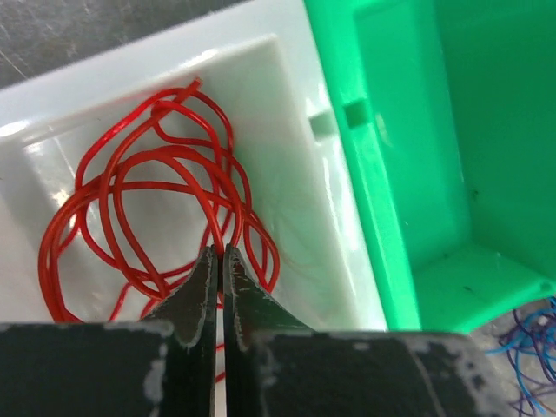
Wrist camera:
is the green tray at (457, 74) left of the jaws nope
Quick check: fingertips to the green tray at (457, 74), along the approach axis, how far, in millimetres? 90 millimetres or so.
